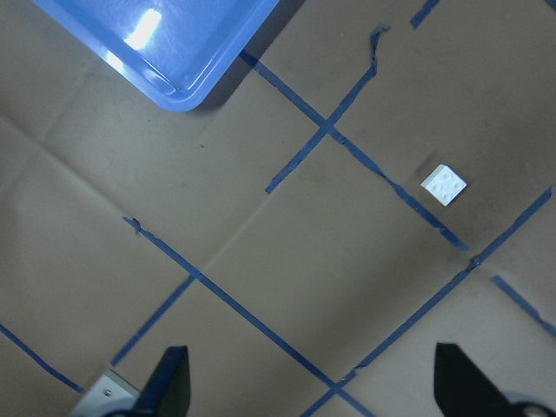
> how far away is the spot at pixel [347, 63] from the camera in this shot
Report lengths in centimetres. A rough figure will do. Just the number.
44
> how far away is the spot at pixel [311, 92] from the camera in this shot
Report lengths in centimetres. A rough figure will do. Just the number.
45
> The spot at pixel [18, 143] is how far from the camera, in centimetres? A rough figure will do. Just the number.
48
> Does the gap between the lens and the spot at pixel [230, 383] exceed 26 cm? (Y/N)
Y
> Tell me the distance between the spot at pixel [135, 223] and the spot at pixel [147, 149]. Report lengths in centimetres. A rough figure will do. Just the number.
9
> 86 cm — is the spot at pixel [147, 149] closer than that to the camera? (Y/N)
Y
